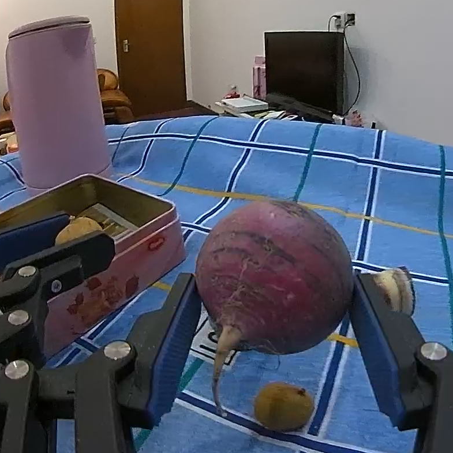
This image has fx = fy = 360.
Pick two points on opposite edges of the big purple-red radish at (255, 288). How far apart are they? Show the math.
True span ~ 4.6 cm
Edges: (213, 228), (300, 351)
Apparent span = sqrt((300 - 213)**2 + (351 - 228)**2) = 151 px
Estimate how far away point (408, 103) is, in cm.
154.1
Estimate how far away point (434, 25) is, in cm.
130.3
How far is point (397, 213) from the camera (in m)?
0.350
